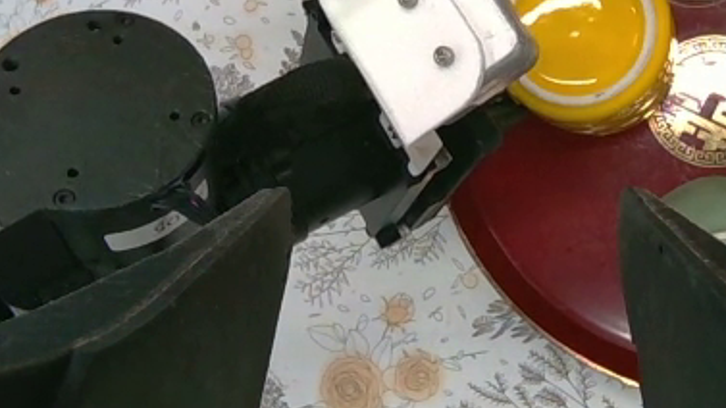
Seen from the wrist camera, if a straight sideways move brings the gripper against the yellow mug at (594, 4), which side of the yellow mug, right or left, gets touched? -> left
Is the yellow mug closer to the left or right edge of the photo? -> right
